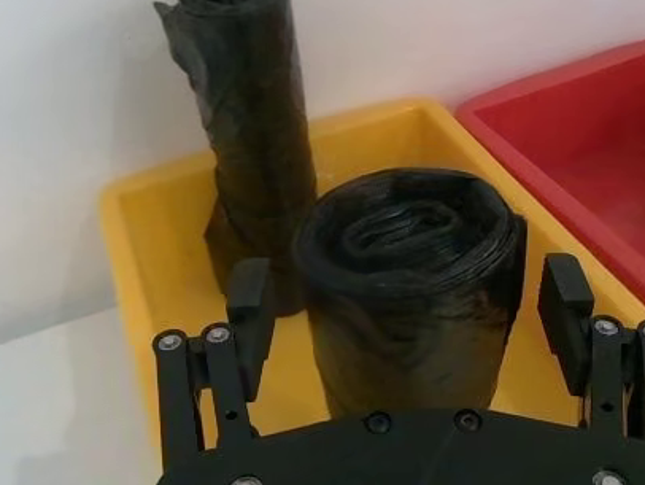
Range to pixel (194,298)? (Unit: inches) 13.0 in
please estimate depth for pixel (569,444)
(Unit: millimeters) 114 mm
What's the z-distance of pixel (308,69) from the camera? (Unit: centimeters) 30.7 cm
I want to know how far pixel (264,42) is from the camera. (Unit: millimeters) 233 mm
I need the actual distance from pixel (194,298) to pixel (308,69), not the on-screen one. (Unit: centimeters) 13.0 cm
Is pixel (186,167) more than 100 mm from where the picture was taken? Yes
